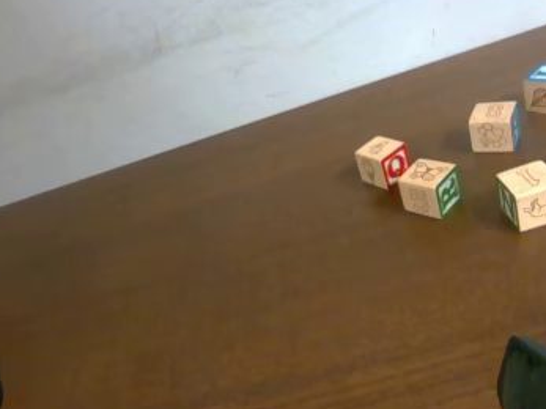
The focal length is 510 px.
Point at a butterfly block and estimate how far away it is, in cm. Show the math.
Pixel: (529, 184)
Edge pixels: (525, 166), (541, 225)
Size in pixels = √((541 - 525)² + (225 - 166)²) = 61 px
Actual size ≈ 3.9 cm
Distance from the camera = focal length · actual size / size in pixels = 510 · 3.9 / 61 = 32.6 cm
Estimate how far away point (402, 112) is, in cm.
51.7
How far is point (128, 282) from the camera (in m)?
0.444
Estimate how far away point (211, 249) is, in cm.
43.9
